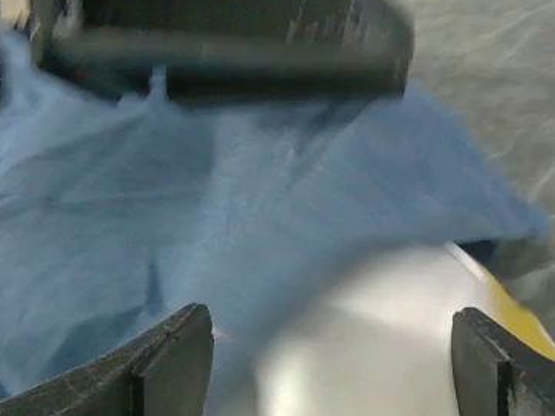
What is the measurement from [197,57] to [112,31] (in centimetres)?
2.1

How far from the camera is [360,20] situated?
0.171 metres

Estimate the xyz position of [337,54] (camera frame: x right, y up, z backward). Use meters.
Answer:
(0.017, 0.042, -0.168)

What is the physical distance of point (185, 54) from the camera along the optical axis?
0.535 ft

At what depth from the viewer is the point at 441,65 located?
42.4 centimetres

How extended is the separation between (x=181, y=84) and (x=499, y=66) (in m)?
0.288

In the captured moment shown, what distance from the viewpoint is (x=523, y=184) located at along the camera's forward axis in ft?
1.125

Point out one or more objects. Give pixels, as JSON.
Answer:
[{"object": "pillowcase", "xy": [162, 219]}]

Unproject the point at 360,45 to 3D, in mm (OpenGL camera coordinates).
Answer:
(23, 45, -169)

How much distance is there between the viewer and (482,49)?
0.415m

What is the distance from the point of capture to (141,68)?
0.551ft

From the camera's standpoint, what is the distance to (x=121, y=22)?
160mm

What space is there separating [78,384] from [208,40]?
9.4 cm

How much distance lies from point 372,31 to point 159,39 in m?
0.058

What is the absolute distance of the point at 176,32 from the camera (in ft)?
0.534
